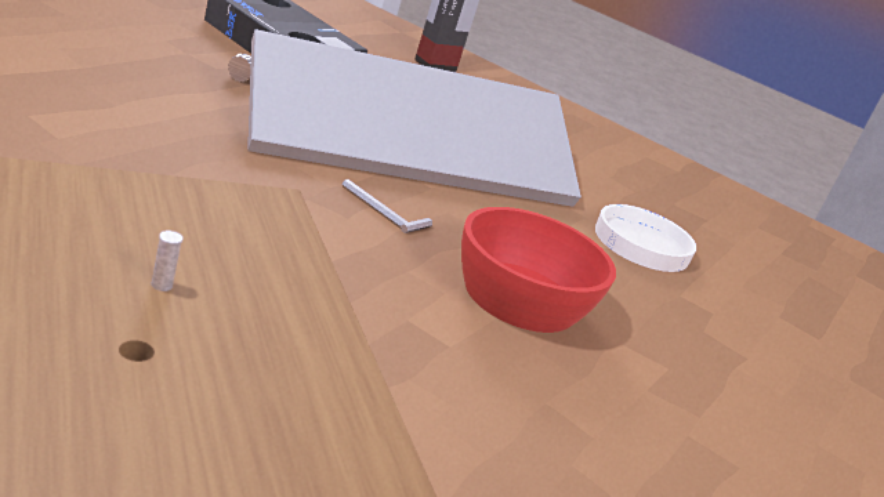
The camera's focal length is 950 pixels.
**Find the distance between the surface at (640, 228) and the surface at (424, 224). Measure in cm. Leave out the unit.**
13.3

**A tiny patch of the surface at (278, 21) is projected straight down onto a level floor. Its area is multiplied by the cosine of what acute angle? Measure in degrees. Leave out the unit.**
0

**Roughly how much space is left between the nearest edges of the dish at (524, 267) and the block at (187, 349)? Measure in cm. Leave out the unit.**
7.6

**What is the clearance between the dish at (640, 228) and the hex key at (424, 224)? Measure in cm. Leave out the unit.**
9.5

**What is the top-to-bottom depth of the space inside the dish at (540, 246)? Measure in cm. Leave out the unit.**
2.2

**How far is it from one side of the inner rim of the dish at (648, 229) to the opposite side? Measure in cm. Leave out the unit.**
4.7

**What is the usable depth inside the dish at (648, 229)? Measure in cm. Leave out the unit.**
0.7

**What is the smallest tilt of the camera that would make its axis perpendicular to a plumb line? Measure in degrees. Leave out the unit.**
27

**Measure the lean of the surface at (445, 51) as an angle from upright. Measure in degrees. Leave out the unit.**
0

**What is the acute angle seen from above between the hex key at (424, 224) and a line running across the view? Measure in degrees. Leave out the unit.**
42

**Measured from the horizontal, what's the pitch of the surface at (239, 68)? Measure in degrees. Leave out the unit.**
90

